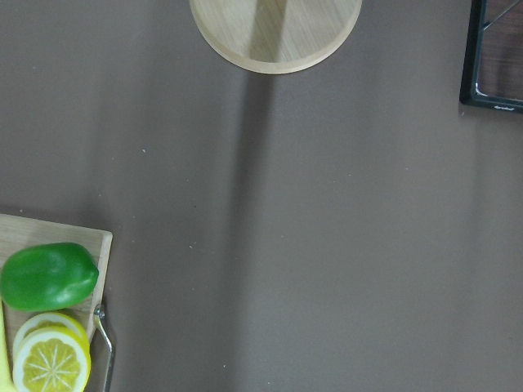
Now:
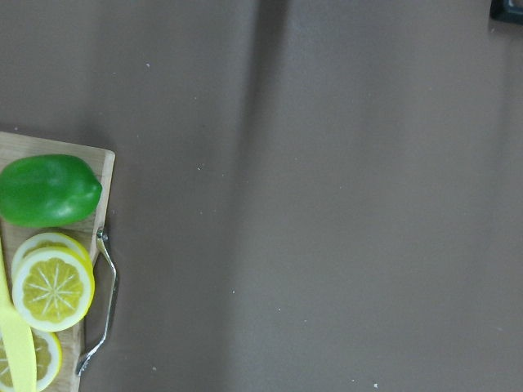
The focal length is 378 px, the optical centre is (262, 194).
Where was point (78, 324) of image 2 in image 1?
out of view
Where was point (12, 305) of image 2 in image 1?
[12, 383]
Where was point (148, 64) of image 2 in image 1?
[144, 150]
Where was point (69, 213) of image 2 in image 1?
[68, 299]
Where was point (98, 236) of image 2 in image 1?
[95, 314]
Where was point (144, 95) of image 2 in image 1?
[140, 179]
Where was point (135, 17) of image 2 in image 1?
[132, 108]
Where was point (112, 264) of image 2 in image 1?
[108, 340]
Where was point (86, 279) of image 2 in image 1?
[82, 359]
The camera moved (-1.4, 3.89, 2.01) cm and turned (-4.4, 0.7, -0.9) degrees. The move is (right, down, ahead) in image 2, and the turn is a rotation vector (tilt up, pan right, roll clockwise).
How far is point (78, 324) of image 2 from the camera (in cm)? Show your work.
Same point in image 1: out of view, so can't triangulate
Estimated depth ≈ 29.0 cm
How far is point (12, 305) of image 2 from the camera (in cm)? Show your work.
Same point in image 1: (12, 383)
Lens distortion: small
With the camera's turn undone = (12, 383) rotated by (4.4, -0.7, 0.9) degrees = (11, 346)
Shift in y = 346 - 305 = 41 px
Pixels from centre = 346 - 194 = 152 px
Depth = (focal length × move down - pixels from centre × move ahead) / shift = (378 × 3.89 - 152 × 2.01) / 41 = (1470.42 - 305.52) / 41 = 1164.9 / 41 = 28.4 cm
